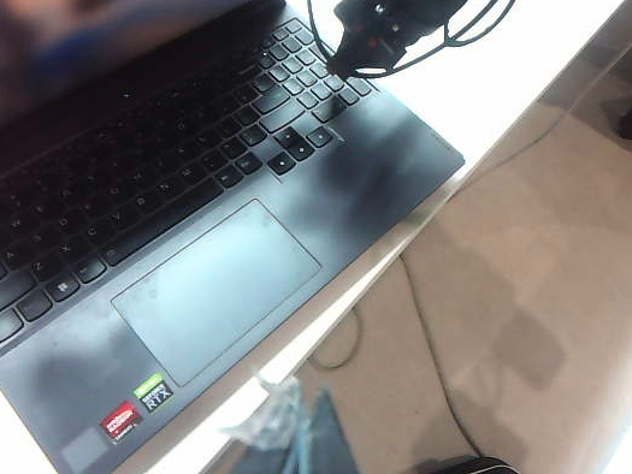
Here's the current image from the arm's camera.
<question>Can you tell how far the touchpad at (196, 304) is from the camera? Answer in a sentence.</question>
<answer>The camera is 368 millimeters from the touchpad at (196, 304).</answer>
<question>Looking at the touchpad at (196, 304), how wide is it? Tell me briefly.</question>
<answer>About 74 millimeters, judging by the image.</answer>
<question>Figure out the length of the touchpad at (196, 304). Tell me briefly.</question>
<answer>Probably 120 millimeters.</answer>
